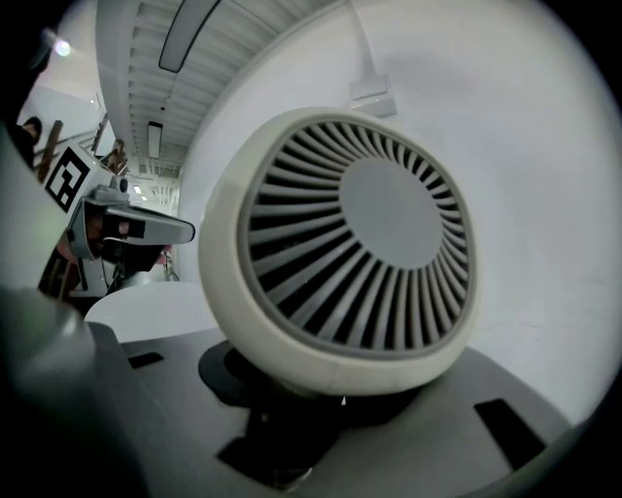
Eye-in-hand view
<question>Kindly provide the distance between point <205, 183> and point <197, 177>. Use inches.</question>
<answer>~17.5 in</answer>
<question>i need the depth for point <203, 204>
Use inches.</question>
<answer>The depth is 38.3 in.</answer>
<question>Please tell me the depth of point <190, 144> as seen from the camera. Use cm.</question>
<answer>It's about 197.1 cm away.</answer>
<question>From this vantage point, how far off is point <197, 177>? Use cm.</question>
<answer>It's about 117.8 cm away.</answer>
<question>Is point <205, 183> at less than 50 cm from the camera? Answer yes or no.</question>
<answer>No.</answer>
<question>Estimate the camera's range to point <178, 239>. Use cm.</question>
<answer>Around 13.8 cm.</answer>
